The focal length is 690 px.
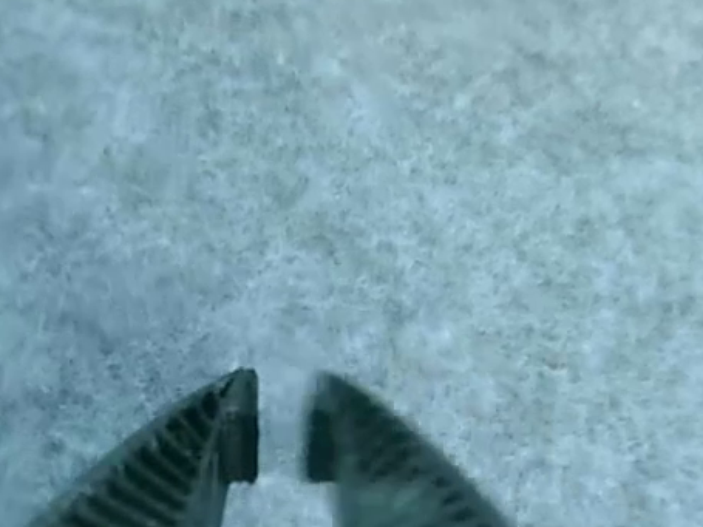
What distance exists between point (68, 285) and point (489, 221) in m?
0.098

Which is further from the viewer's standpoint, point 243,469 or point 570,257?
point 570,257

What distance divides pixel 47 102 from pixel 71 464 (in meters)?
0.082

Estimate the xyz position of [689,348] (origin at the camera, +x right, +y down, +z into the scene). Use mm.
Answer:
(80, 20, 171)

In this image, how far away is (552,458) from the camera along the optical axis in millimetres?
159

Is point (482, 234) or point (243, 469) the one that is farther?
point (482, 234)

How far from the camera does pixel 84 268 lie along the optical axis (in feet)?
0.495

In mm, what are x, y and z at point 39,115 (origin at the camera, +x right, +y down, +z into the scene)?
(-72, -34, 158)

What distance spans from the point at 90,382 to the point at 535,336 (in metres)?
0.100

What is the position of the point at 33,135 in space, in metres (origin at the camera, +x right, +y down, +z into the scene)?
(-0.073, -0.029, 0.157)

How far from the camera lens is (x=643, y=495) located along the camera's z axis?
0.161m

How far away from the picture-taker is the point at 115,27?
6.60 inches

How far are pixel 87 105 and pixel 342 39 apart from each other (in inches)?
2.55

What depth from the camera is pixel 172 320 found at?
0.151 meters

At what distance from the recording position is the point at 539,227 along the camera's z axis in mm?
173

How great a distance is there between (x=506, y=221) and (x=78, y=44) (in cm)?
11.2

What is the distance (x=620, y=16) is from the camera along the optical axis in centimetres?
19.4

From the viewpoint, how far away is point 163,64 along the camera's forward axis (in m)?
0.167

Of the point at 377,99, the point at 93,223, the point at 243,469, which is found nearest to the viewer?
the point at 243,469

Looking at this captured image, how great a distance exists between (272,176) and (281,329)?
0.120 feet

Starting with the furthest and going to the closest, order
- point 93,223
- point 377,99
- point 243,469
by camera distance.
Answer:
1. point 377,99
2. point 93,223
3. point 243,469

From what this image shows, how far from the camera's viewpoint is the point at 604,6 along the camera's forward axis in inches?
7.65
